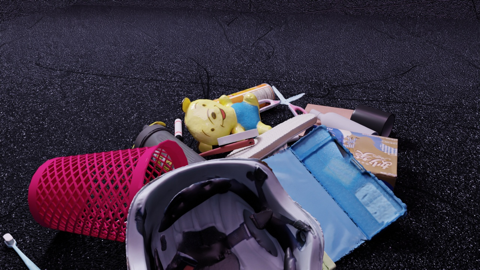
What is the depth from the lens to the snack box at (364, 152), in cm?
75.7
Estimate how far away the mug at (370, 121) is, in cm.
90.9
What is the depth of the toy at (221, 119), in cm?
88.0
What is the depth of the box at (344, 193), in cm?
64.0
